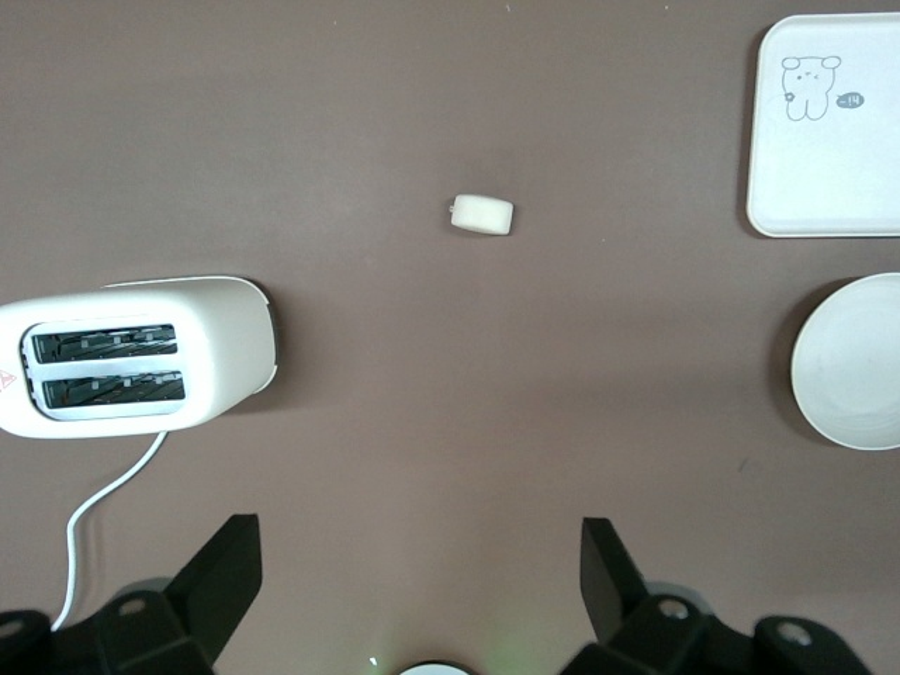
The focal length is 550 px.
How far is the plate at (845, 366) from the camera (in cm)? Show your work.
Real size ≈ 18.2 cm
Edge pixels: (845, 286), (845, 446)
Size in the image = 446 - 286 = 160 px
Distance from the camera = focal length × real size / size in the image = 550 × 18.2 / 160 = 62.6 cm
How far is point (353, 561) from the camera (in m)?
0.670
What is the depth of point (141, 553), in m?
0.675
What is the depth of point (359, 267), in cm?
61.0
